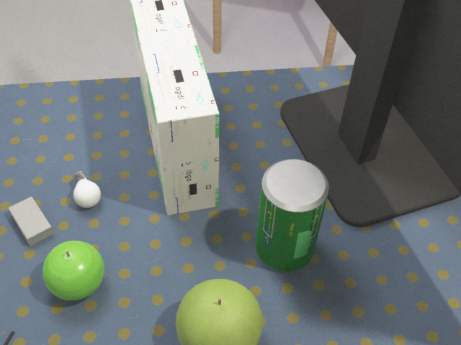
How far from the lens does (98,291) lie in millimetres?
650

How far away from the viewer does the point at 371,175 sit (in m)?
0.75

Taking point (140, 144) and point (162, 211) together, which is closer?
point (162, 211)

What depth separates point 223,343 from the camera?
54.8 centimetres

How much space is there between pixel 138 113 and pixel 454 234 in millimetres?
428

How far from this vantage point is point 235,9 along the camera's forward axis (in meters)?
2.26

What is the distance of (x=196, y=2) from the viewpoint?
2283 mm

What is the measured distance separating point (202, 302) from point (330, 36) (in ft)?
4.99

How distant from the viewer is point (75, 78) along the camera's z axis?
2.00m

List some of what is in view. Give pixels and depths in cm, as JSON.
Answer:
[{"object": "can", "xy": [290, 214], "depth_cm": 58.1}, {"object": "box", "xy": [177, 105], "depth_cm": 60.7}]

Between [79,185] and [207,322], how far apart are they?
0.25 meters

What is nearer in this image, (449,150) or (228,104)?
(449,150)

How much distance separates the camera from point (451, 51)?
566 mm

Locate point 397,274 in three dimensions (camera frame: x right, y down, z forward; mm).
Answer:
(184, 113, 671)

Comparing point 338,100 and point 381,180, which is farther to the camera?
point 338,100

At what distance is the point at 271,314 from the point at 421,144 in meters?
0.31

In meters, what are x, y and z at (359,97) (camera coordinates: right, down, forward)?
(0.150, -0.088, 0.707)

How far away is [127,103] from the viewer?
831 millimetres
